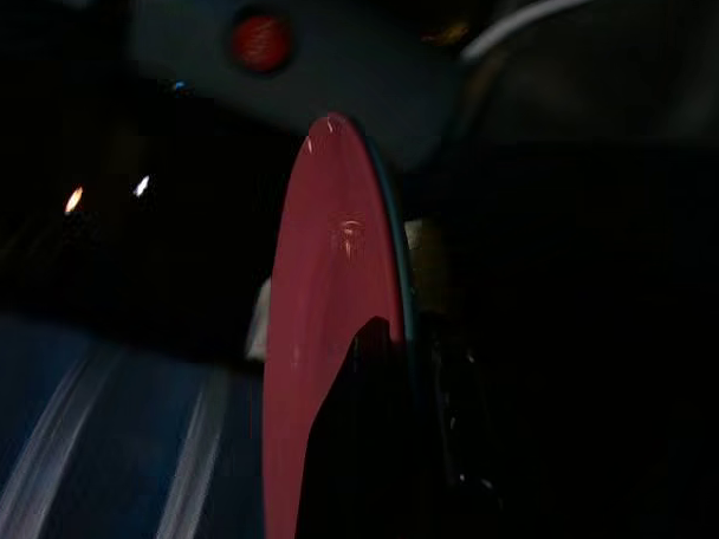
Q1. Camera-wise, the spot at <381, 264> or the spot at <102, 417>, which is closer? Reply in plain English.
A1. That would be the spot at <381, 264>.

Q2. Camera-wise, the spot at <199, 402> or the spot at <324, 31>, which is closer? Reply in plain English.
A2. That would be the spot at <324, 31>.

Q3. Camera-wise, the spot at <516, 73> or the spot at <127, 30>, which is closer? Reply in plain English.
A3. That would be the spot at <127, 30>.

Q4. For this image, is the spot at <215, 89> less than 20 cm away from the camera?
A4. No.

